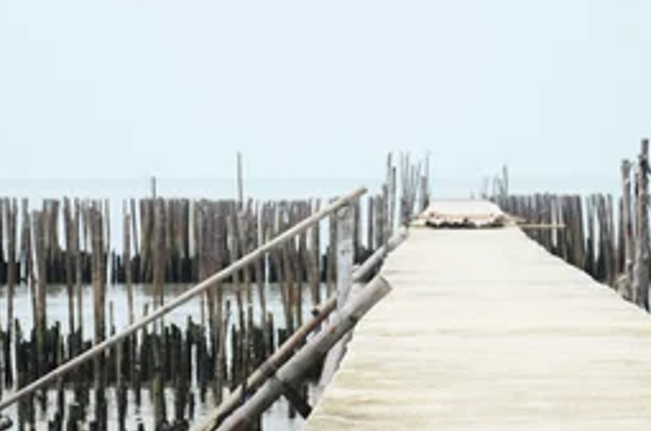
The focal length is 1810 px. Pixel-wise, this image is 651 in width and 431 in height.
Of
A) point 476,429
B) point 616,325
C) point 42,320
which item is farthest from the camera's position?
point 42,320

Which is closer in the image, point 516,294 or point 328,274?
point 516,294

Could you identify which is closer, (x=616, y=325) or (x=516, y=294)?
(x=616, y=325)

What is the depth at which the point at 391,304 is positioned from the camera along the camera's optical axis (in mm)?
10097

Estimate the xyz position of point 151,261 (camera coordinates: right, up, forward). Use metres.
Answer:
(-1.79, -0.48, 18.89)

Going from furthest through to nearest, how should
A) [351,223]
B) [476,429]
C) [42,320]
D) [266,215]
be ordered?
[266,215] → [42,320] → [351,223] → [476,429]

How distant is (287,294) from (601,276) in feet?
23.3

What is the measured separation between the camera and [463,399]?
621 centimetres

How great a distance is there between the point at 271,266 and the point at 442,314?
14.5 metres

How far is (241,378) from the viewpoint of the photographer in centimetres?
1280

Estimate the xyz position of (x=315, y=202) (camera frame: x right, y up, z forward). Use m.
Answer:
(-0.14, 0.17, 24.82)

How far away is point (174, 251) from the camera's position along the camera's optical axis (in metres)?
22.6

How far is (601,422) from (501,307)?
409 centimetres

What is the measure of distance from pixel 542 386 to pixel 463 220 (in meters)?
14.1

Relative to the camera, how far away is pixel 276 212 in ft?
67.9

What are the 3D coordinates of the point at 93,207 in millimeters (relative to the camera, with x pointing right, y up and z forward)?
(-2478, 81, 19539)

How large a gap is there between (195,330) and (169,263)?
810 cm

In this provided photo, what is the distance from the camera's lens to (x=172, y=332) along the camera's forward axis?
13.9m

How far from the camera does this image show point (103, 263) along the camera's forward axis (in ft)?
57.1

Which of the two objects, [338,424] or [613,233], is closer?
[338,424]

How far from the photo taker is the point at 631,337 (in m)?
8.05

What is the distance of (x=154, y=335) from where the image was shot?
14202 mm

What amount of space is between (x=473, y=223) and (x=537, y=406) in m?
14.5
